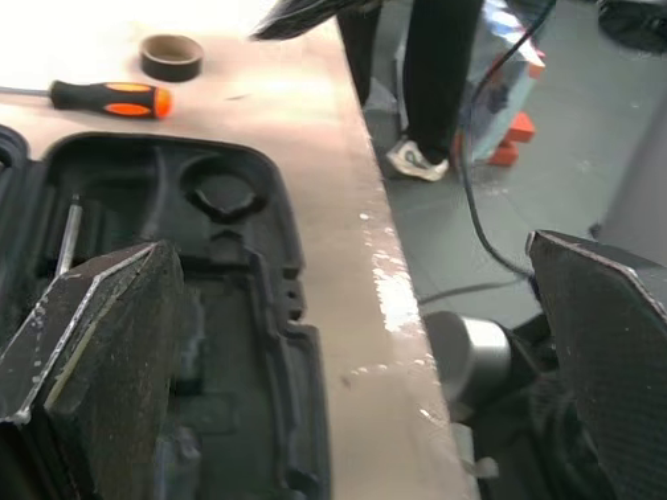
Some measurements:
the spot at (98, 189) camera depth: 29 centimeters
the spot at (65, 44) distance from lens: 40 centimeters
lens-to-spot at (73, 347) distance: 6 centimeters
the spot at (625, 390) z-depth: 8 centimeters
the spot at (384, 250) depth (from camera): 34 centimeters
